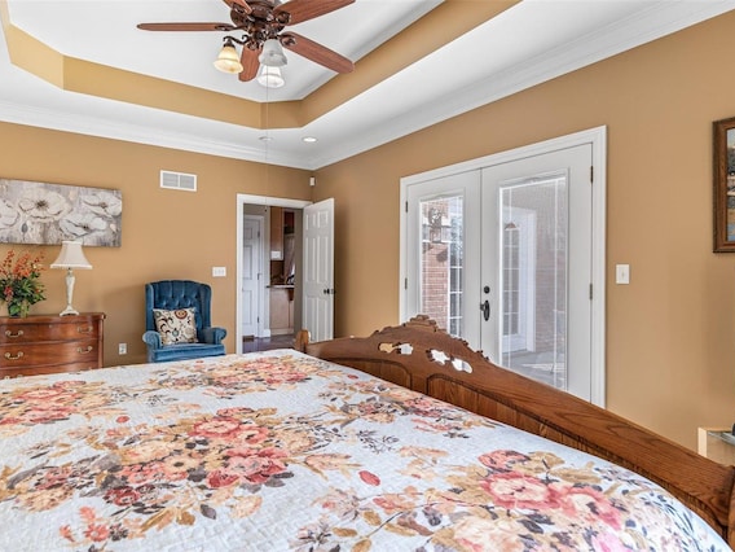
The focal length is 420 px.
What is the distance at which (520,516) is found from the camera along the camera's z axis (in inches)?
30.5

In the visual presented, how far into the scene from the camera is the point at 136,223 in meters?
4.20

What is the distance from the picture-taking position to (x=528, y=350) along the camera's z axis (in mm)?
2975

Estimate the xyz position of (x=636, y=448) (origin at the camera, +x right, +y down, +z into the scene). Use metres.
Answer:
(0.66, 0.42, 1.06)

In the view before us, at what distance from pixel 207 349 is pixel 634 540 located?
3684mm

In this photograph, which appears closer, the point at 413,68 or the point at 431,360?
the point at 431,360

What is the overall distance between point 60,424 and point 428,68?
9.44 feet

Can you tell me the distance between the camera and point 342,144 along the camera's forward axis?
4.72 meters

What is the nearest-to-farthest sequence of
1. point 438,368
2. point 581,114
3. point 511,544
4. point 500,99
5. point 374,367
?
point 511,544 → point 438,368 → point 374,367 → point 581,114 → point 500,99

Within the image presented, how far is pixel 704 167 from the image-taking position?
216 cm

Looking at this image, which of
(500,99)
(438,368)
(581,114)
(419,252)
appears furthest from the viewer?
(419,252)

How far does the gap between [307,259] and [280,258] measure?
2.74 m

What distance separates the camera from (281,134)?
4.36 meters

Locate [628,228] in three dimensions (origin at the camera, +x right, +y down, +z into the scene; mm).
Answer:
(1482, -270, 2451)

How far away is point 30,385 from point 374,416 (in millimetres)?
1393

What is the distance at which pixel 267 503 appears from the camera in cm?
79

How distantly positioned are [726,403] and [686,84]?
5.25 feet

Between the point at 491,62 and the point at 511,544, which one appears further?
the point at 491,62

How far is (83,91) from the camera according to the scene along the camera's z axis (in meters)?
3.33

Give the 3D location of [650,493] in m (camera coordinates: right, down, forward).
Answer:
(0.58, 0.45, 0.89)

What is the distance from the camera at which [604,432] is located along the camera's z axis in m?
1.12

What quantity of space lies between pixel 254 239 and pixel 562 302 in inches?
222

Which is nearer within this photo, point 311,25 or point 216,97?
point 311,25
